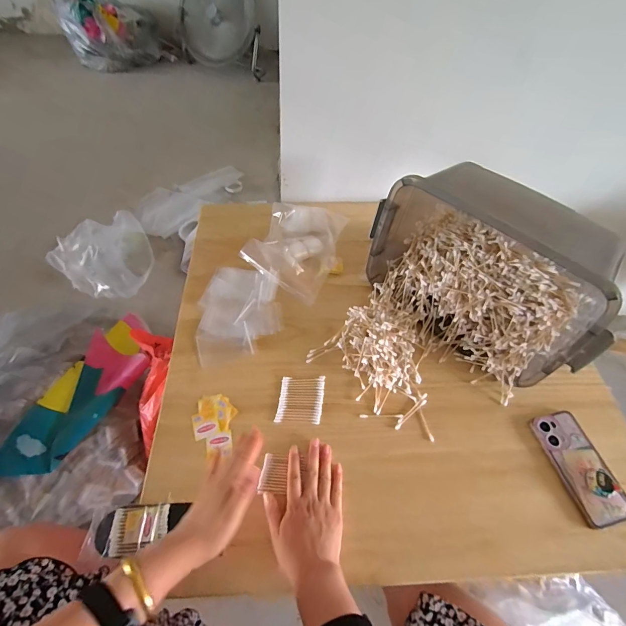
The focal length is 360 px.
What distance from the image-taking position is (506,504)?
1.759 ft

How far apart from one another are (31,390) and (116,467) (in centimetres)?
28.9

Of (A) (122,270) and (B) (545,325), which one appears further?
(A) (122,270)

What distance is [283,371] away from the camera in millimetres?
644

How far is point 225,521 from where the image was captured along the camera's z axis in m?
0.405

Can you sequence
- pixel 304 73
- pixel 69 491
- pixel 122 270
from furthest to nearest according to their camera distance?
1. pixel 122 270
2. pixel 69 491
3. pixel 304 73

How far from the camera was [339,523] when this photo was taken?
0.495 metres

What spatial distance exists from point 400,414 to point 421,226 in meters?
0.388

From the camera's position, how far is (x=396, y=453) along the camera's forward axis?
1.864ft

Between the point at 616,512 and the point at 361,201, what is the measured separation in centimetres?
74.4

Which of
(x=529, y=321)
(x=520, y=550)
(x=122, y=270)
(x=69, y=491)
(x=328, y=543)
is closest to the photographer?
(x=328, y=543)

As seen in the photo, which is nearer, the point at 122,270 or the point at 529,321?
the point at 529,321

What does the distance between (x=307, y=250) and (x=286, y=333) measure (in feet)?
0.635

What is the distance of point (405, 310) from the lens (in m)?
0.705

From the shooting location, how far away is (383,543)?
49.5 cm

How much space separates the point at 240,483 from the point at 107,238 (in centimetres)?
123.9

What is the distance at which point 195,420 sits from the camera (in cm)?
58.8

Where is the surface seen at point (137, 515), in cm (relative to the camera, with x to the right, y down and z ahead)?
(-24.5, 28.2, 50.7)

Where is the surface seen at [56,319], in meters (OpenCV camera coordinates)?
(-0.775, 0.020, 1.094)

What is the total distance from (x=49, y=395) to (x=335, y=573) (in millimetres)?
869

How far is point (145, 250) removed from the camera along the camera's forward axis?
4.659ft

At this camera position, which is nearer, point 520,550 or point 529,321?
point 520,550

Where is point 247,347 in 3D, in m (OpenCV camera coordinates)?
(-0.121, 0.063, 0.669)
